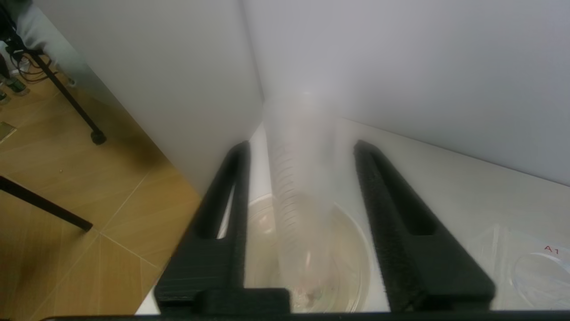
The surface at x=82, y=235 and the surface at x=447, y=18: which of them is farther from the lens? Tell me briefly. I think the surface at x=82, y=235.
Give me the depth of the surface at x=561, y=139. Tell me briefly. Somewhere near 0.213 m.
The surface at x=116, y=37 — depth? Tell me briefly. Its depth is about 0.410 m.
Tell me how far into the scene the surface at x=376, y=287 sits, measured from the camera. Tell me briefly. It's 0.226 m away.
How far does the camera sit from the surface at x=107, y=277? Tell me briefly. Looks like 1.000 m.
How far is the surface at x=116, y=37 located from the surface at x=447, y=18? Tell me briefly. Just about 0.421 m.
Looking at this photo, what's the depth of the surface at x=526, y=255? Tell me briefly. The camera is 0.215 m from the surface at x=526, y=255.
